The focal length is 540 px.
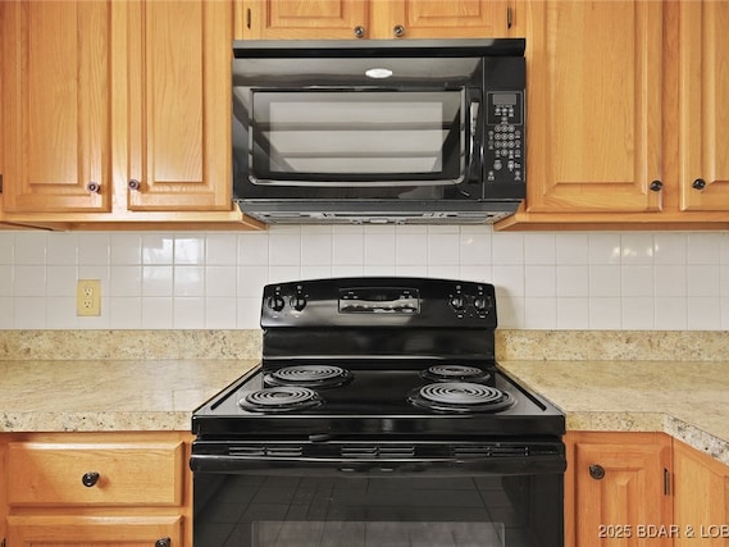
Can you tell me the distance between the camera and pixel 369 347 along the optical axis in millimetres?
1792

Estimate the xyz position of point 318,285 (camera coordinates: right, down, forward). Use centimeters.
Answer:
(-15, 4, 183)

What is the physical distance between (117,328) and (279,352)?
23.2 inches

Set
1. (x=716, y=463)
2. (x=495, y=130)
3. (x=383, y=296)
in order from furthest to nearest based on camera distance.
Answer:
1. (x=383, y=296)
2. (x=495, y=130)
3. (x=716, y=463)

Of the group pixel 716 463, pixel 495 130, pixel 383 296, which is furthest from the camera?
pixel 383 296

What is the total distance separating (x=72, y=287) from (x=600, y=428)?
5.62 ft

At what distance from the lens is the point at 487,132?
58.7 inches

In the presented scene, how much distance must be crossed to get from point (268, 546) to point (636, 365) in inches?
49.6

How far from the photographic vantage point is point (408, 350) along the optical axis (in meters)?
1.79

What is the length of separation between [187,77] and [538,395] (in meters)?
1.29

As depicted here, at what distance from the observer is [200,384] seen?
1487 millimetres

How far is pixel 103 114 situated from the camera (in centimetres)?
156

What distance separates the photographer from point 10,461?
1.21 metres

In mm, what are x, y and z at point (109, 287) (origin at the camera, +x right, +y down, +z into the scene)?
(-885, 49, 1897)

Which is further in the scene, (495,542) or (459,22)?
(459,22)

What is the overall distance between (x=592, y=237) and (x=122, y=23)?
1.62m

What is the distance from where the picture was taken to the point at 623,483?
1.20 m

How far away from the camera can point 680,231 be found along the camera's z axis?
1.85m

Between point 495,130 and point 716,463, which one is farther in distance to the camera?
point 495,130

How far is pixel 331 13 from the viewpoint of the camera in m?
1.55

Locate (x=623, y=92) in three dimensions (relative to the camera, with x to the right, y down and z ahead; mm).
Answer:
(724, -505, 1511)

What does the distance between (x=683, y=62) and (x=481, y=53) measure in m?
0.57

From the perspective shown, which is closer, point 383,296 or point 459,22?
point 459,22
